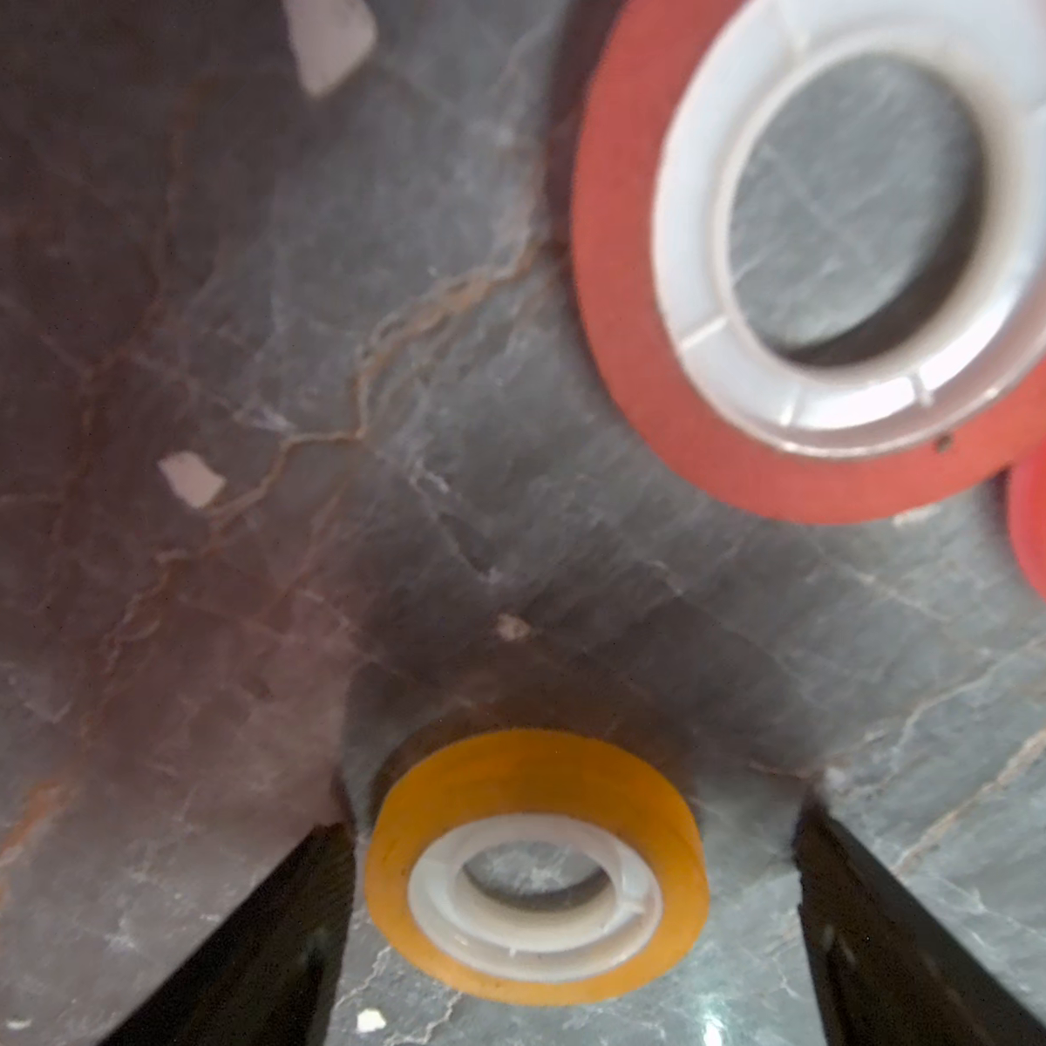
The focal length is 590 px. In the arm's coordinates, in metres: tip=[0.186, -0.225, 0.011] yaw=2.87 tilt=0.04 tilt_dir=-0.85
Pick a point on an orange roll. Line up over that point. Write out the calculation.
Orange roll: at (531, 796)
Where the gripper would land: (576, 838)
Gap right in the picture ~ -0.006 m
Gap up in the picture ~ 0.018 m
Picture right, in the arm's axes = (cos(yaw), sin(yaw)) = (cos(2.87), sin(2.87)) = (-0.963, 0.268)
Picture up, in the arm's axes = (-sin(yaw), cos(yaw)) = (-0.268, -0.963)
Move = gap right * picture right + gap up * picture up = -0.006 * (-0.963, 0.268) + 0.018 * (-0.268, -0.963) = (0.001, -0.019) m
Target = tip + move = (0.186, -0.225) + (0.001, -0.019) = (0.187, -0.244) m
Length of the move = sqrt(0.001**2 + (-0.019)**2) = 0.019 m
Lined up before the move (within 0.02 m)? 0.019 < 0.02, so yes
